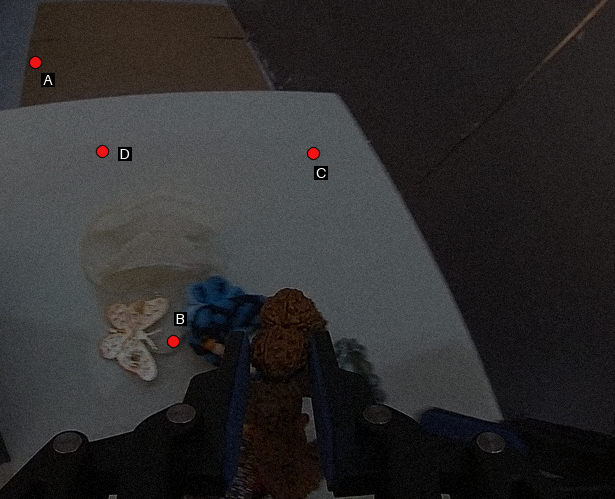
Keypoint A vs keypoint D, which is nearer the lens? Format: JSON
{"estimate": "keypoint D"}
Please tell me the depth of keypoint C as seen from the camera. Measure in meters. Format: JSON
{"estimate_m": 0.268}
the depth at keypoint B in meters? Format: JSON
{"estimate_m": 0.168}
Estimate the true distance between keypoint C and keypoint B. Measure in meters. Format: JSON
{"estimate_m": 0.167}
